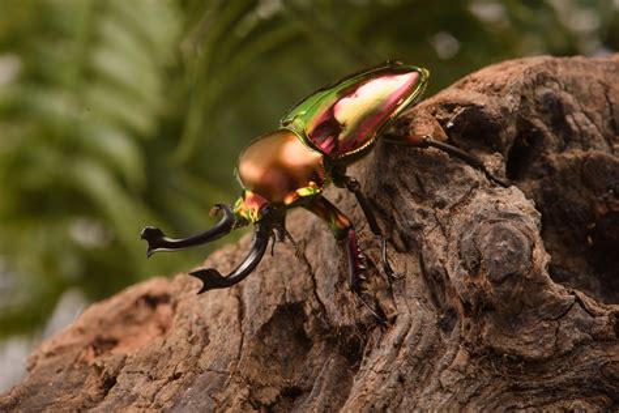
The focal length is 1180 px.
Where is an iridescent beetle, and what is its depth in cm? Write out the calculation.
Position in the image: (314, 167)
Edges: (191, 272), (426, 76)
Apparent size = sqrt((426 - 191)**2 + (272 - 76)**2) = 306 px
Real size ~ 4.9 cm
Distance from the camera = focal length * real size / apparent size = 1180 * 4.9 / 306 = 18.9 cm
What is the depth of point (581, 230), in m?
0.192
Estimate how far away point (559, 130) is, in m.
0.195
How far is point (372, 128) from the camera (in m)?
0.189
